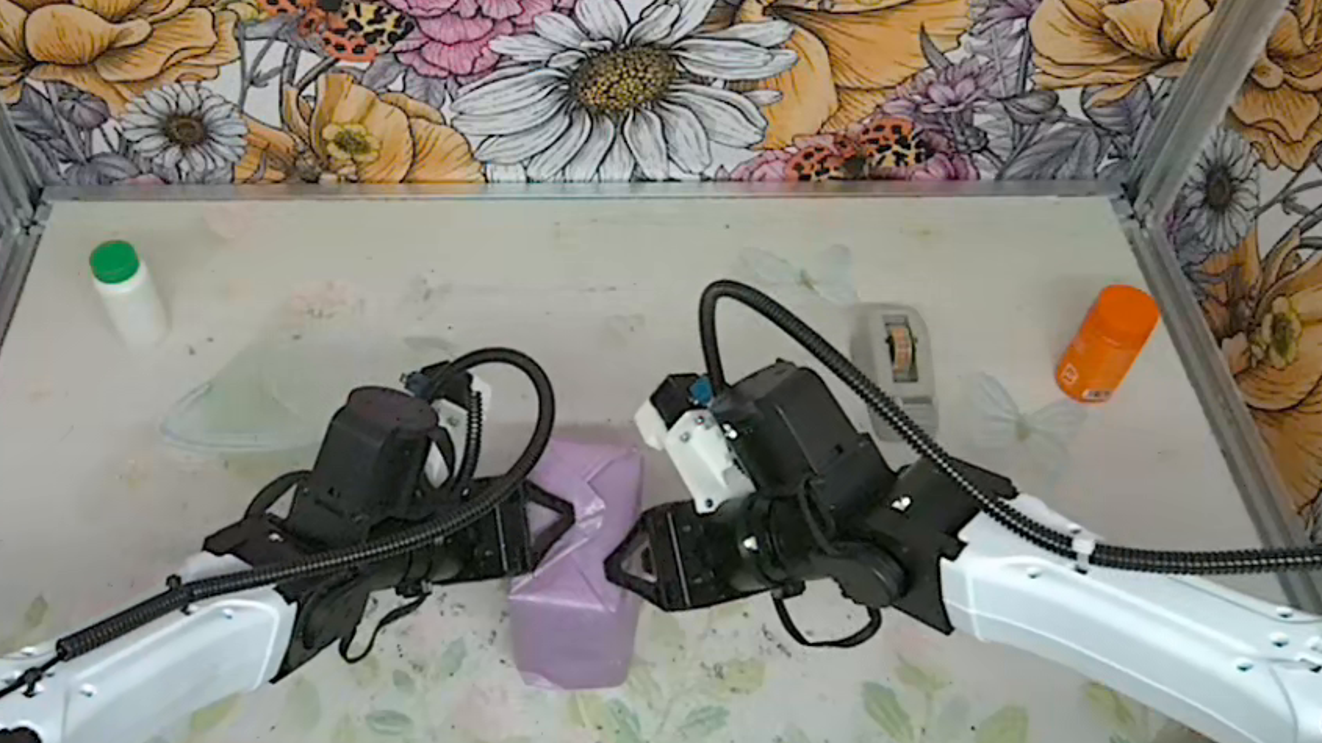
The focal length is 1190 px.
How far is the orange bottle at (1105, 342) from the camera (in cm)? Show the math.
Actual span ≈ 11.4 cm
Edges: (1071, 397), (1139, 287)
Apparent span = √((1139 - 1071)² + (397 - 287)²) = 129 px
Depth = focal length × actual span / apparent span = 1190 × 11.4 / 129 = 105.2 cm
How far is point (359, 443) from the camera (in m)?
0.676
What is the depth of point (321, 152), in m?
1.258
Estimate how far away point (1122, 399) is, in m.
1.070
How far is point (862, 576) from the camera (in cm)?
61.5
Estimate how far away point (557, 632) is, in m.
0.821
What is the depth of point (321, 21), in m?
1.129
